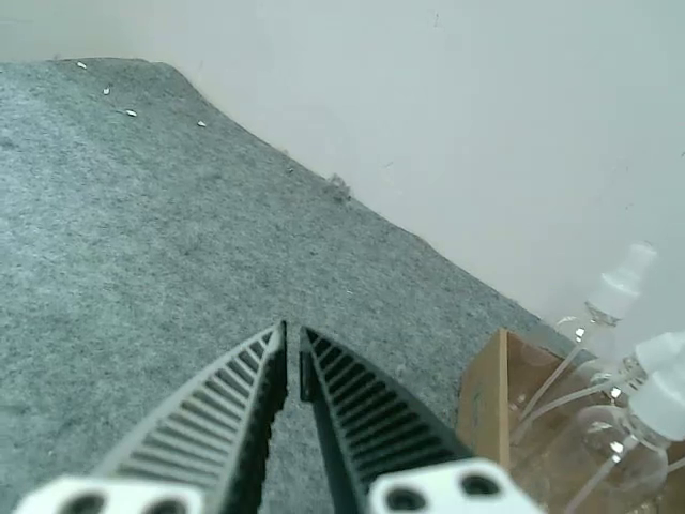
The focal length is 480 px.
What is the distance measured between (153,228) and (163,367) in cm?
12.8

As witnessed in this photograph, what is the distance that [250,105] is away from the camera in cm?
56.8

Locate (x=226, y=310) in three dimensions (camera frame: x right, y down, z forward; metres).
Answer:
(-0.080, 0.036, 0.342)

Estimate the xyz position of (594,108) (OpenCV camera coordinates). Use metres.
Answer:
(0.214, -0.126, 0.406)

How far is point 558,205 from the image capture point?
45.5 centimetres

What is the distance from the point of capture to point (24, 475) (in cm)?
21.5

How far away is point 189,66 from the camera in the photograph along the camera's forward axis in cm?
58.1

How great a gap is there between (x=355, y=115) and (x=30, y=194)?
311mm

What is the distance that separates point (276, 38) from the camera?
0.517m

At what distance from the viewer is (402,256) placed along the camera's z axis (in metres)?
0.484

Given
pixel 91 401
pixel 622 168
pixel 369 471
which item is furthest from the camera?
pixel 622 168

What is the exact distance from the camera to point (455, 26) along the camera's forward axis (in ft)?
1.417

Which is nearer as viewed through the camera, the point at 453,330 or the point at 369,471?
the point at 369,471

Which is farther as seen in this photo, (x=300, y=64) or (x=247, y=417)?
(x=300, y=64)

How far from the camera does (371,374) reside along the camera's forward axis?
0.106 m

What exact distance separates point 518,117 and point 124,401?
1.273ft

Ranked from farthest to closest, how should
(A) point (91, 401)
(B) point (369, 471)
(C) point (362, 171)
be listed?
(C) point (362, 171) > (A) point (91, 401) > (B) point (369, 471)

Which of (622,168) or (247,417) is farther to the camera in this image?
(622,168)

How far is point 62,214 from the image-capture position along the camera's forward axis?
1.126 ft

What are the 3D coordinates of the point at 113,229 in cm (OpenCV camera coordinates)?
(-16.5, -2.2, 35.5)

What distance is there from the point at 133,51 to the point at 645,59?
56.2 centimetres

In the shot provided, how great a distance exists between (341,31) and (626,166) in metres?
0.290

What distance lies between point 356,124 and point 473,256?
0.189m
